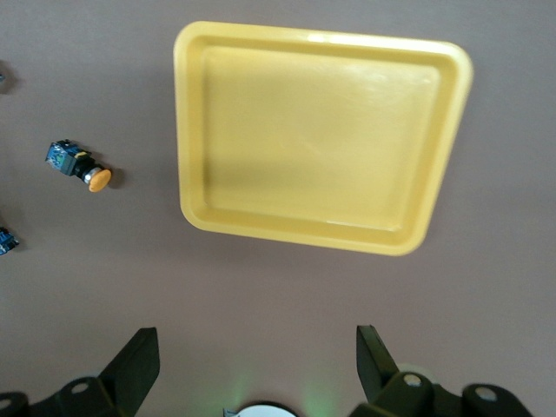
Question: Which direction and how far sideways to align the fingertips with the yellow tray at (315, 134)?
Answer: 5.9 cm to the right.

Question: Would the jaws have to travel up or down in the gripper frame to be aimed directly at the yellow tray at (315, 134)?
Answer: Up.

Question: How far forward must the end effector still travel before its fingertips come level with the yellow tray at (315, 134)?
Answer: 28.4 cm.

